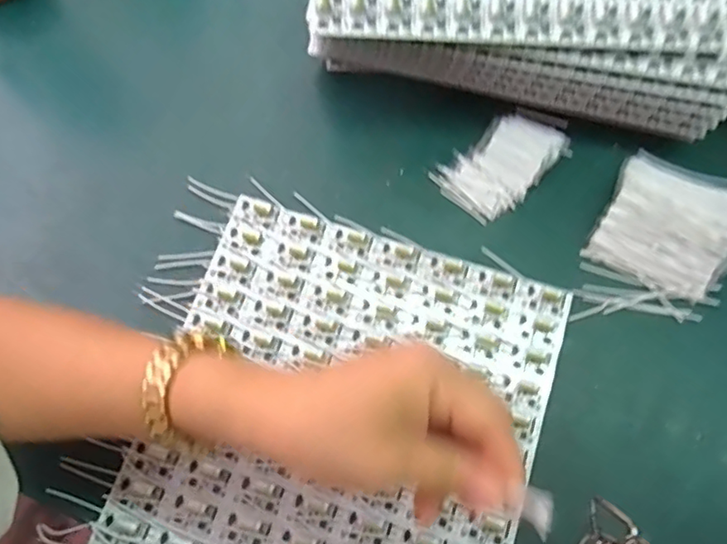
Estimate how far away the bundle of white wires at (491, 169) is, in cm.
41.7
